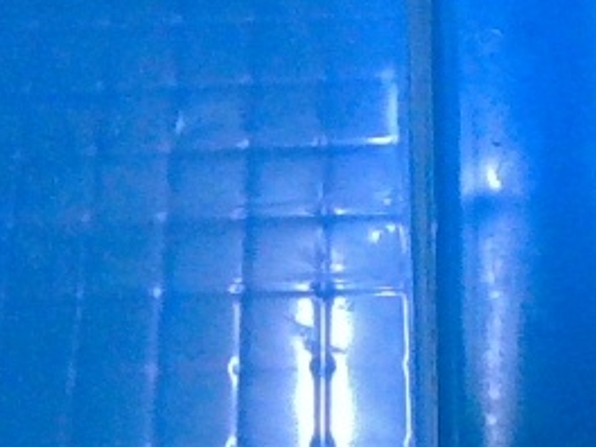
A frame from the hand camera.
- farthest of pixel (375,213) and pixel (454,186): Pixel (375,213)
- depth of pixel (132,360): 24.2 cm
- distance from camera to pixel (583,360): 7.0 cm
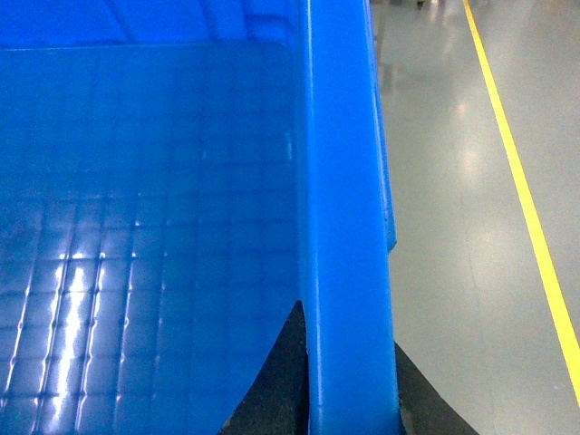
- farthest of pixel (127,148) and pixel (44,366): Pixel (127,148)
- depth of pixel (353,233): 7.3 cm
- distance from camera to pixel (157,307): 22.7 cm
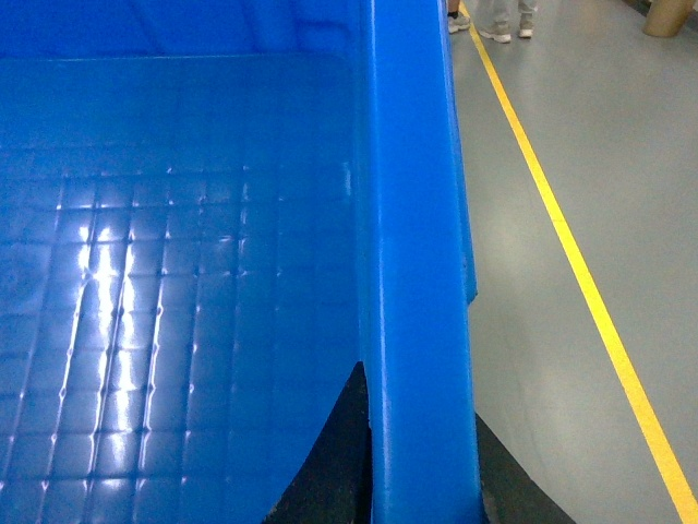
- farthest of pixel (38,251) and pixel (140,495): Pixel (38,251)
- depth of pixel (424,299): 7.2 cm
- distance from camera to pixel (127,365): 22.7 cm
